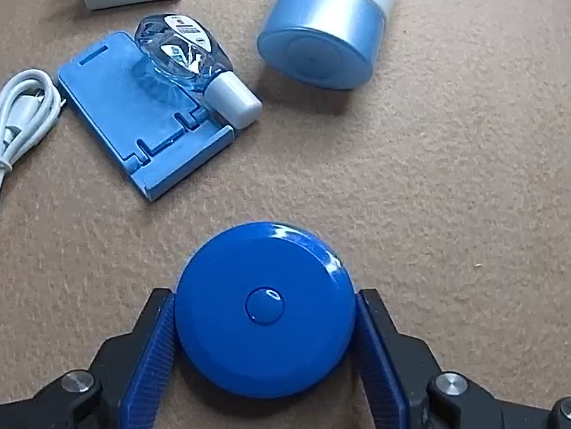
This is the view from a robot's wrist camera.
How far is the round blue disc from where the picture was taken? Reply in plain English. I'd say 0.11 m.
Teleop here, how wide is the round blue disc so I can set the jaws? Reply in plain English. Best guess: 0.05 m.
